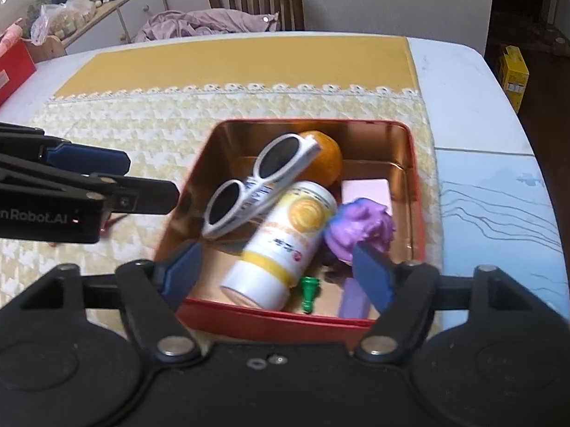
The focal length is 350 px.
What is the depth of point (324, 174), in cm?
29.3
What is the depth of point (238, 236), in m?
0.302
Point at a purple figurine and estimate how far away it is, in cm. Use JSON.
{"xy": [359, 221], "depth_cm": 23.6}
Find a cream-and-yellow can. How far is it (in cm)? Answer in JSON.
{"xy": [279, 252], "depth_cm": 23.1}
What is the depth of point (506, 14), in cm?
221.1
